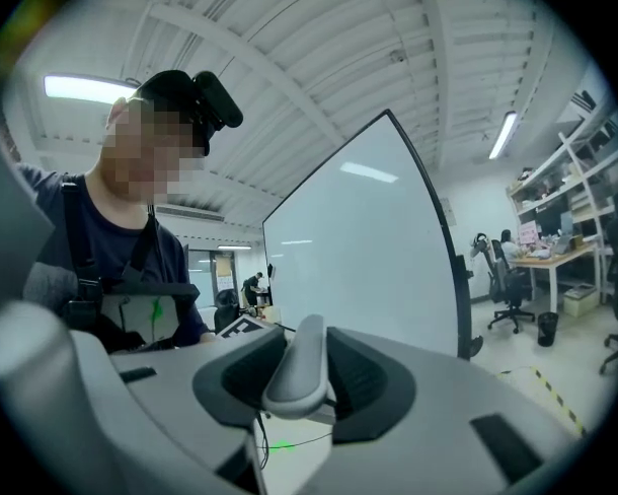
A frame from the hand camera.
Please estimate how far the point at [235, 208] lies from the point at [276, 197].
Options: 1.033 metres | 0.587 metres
1.033 metres
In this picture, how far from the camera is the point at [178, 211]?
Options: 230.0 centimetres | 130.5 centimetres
230.0 centimetres
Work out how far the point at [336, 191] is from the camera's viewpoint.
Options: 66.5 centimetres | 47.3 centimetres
66.5 centimetres
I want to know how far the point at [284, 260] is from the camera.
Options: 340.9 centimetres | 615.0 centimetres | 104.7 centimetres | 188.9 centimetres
104.7 centimetres
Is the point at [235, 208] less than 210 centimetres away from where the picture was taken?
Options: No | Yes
No
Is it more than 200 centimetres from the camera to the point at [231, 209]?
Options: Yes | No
Yes
